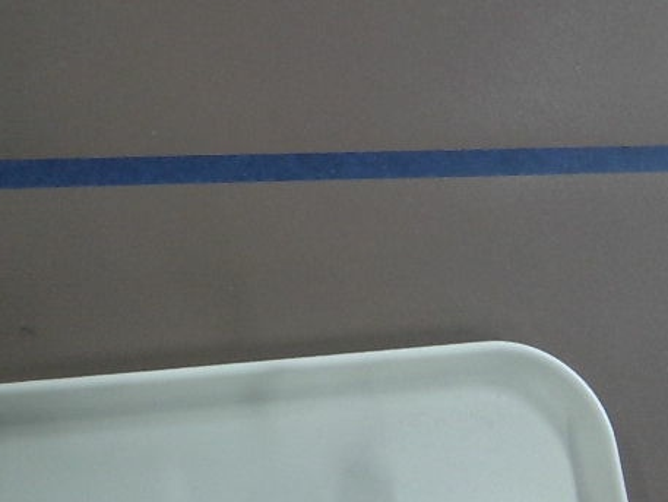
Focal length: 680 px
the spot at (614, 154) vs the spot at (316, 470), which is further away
I'd go with the spot at (614, 154).
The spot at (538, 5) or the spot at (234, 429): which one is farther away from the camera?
the spot at (538, 5)
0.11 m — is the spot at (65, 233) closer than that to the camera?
nope
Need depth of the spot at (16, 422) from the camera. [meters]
0.191 m.
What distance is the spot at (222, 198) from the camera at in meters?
I'd estimate 0.219 m.
